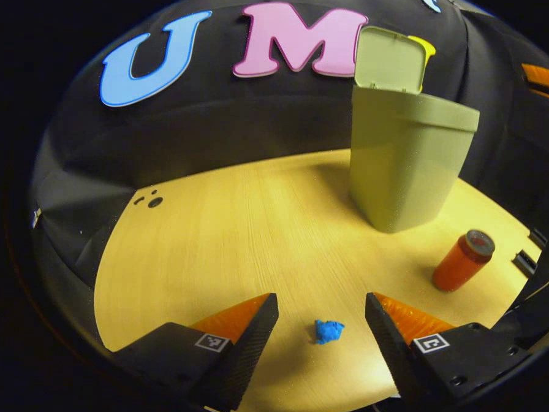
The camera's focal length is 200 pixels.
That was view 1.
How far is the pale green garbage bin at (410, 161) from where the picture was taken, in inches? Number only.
8.5
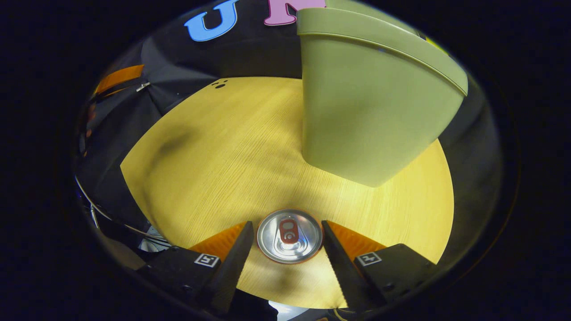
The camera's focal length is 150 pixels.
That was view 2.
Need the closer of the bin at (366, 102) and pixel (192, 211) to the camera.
bin at (366, 102)
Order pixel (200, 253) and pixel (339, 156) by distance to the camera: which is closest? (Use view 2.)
pixel (200, 253)
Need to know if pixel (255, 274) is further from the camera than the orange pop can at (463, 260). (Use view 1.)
yes
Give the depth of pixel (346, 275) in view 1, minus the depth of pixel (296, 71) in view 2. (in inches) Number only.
-7.4
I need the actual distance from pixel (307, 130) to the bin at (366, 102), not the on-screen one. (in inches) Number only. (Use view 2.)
3.7
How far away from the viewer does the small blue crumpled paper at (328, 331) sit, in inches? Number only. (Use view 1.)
6.8
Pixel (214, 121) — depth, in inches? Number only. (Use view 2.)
13.9
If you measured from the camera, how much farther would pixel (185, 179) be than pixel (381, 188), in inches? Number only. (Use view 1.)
11.9
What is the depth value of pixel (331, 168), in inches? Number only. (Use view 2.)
8.9
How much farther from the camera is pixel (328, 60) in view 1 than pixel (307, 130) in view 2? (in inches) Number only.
7.0
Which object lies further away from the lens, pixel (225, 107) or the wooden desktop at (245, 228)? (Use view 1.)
pixel (225, 107)
